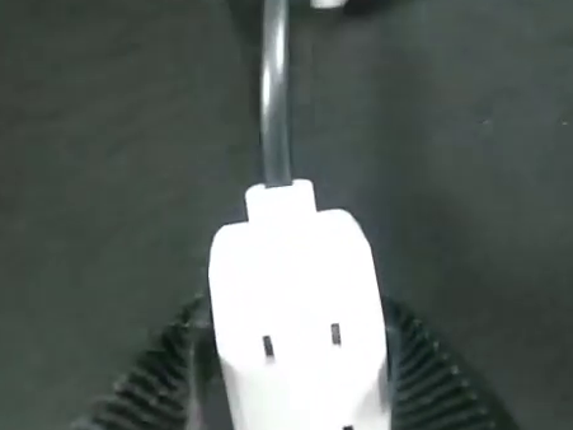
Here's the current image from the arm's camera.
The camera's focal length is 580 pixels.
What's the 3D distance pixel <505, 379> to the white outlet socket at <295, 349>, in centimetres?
That's roughly 10.3 centimetres.
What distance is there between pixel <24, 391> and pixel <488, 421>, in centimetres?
That's roughly 15.6 centimetres.
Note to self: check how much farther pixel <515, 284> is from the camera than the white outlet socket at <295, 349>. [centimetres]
Around 5.6 centimetres deeper.
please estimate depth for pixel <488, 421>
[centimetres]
Close to 8.8 centimetres.
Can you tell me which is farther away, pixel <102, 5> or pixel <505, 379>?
Pixel <505, 379> is further away.
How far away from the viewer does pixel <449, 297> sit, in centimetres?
It's 17.2 centimetres away.
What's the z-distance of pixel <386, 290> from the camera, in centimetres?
About 17.1 centimetres from the camera.
